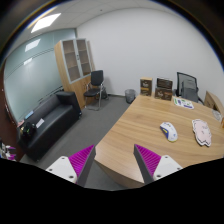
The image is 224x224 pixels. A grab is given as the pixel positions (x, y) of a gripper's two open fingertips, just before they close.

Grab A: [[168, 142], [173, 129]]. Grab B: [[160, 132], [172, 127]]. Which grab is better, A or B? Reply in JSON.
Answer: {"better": "B", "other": "slips"}

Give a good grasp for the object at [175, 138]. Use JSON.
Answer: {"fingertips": [[165, 139], [177, 132]]}

